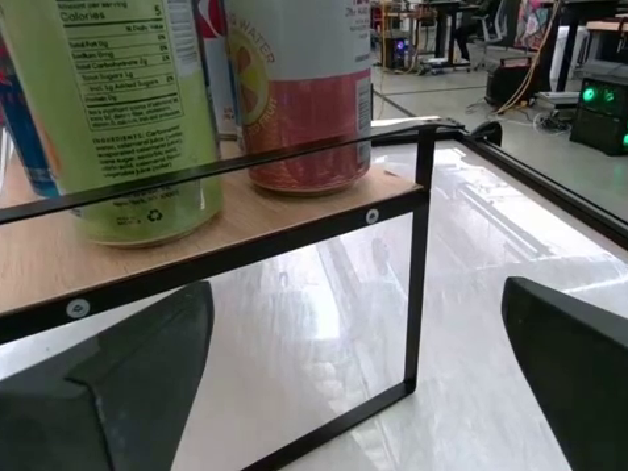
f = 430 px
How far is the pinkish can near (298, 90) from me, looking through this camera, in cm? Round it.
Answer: Approx. 18 cm
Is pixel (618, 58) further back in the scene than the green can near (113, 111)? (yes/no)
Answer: Yes
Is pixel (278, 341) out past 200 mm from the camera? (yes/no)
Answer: Yes
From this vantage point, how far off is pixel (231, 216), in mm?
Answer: Approx. 197 mm
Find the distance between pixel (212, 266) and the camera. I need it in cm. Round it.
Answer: Approx. 17 cm
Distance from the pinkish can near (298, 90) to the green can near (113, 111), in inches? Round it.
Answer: Approx. 3 in
